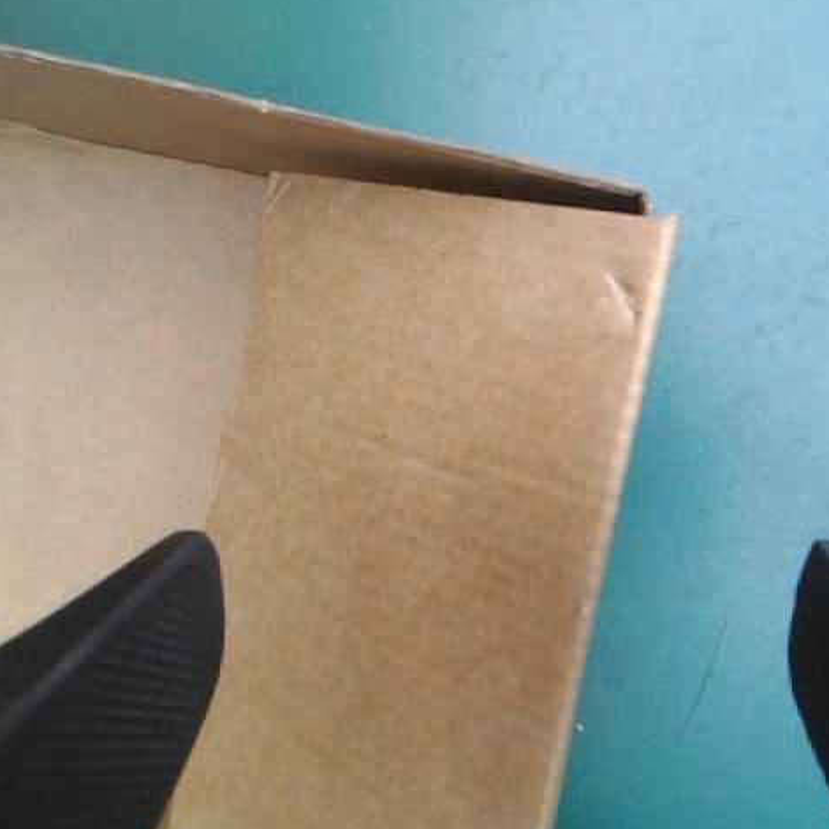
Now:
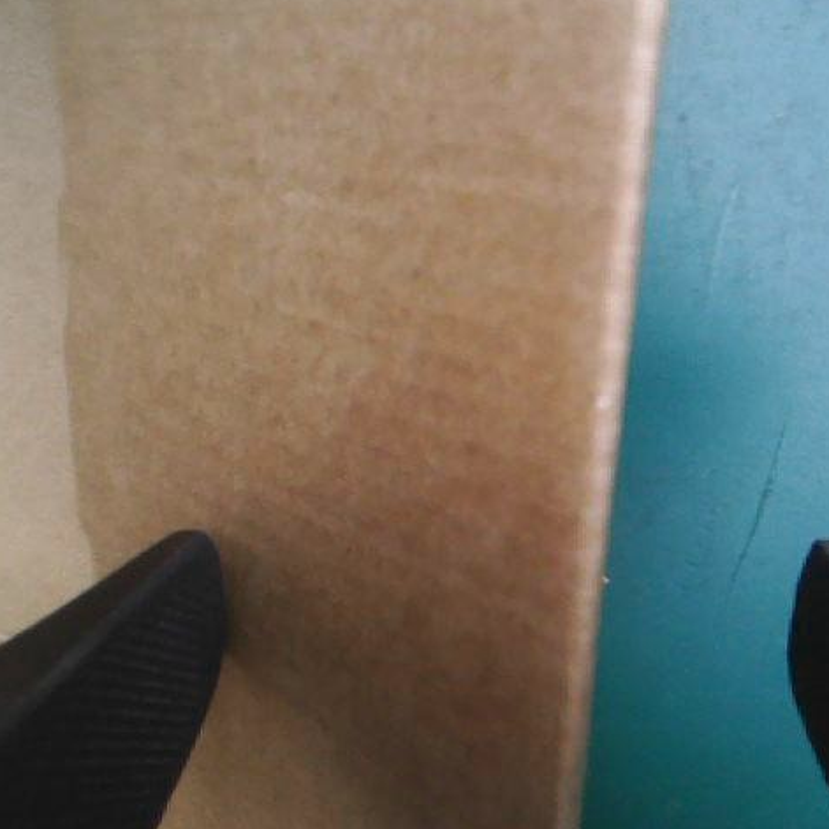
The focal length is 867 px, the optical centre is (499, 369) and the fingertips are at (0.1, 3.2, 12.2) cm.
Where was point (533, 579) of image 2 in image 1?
[536, 708]
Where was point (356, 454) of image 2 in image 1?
[428, 621]
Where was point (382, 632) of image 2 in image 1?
[431, 734]
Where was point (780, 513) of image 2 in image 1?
[719, 689]
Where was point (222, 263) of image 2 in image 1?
[352, 489]
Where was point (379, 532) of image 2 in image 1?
[437, 671]
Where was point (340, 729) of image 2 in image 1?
[390, 798]
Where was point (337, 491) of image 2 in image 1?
[411, 642]
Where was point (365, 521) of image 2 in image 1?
[428, 663]
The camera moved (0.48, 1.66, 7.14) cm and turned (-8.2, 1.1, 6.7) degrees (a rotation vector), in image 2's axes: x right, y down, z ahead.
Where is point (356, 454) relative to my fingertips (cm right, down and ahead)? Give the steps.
Match in image 1: (428, 621)
Lens distortion: small
Without the rotation = (428, 621) rotated by (8.2, -1.1, -6.7) degrees = (436, 499)
Disparity in x = 436 − 356 = 80 px
Pixels from centre = 436 − 499 = -63 px
Depth = (focal length × move right − pixels from centre × move ahead) ÷ disparity = (867 × 0.48 − (-63) × 7.14) ÷ 80 = (416.16 − (-449.82)) ÷ 80 = 865.98 ÷ 80 = 10.8 cm
Right of the camera = (x − centre x) × depth ÷ focal length = (356 − 499) × 10.8 ÷ 867 = -1.8 cm
Down from the camera = (y − centre y) × depth ÷ focal length = (454 − 369) × 10.8 ÷ 867 = 1.1 cm
From the fingertips = (right, down, depth) − fingertips = (-1.8, 1.1, 10.8) − (0.1, 3.2, 12.2) = (-1.9, -2.1, -1.4) cm
Between the fingers? no
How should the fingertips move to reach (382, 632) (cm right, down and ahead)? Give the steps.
Match in image 1: (431, 734)
Lens distortion: small
Without the rotation = (431, 734) rotated by (8.2, -1.1, -6.7) degrees = (452, 602)
Disparity in x = 452 − 382 = 70 px
Pixels from centre = 452 − 499 = -47 px
Depth = (focal length × move right − pixels from centre × move ahead) ÷ disparity = (867 × 0.48 − (-47) × 7.14) ÷ 70 = (416.16 − (-335.58)) ÷ 70 = 751.74 ÷ 70 = 10.7 cm
Right of the camera = (x − centre x) × depth ÷ focal length = (382 − 499) × 10.7 ÷ 867 = -1.4 cm
Down from the camera = (y − centre y) × depth ÷ focal length = (632 − 369) × 10.7 ÷ 867 = 3.2 cm
From the fingertips = (right, down, depth) − fingertips = (-1.4, 3.2, 10.7) − (0.1, 3.2, 12.2) = (-1.5, 0.0, -1.5) cm
Between the fingers? yes
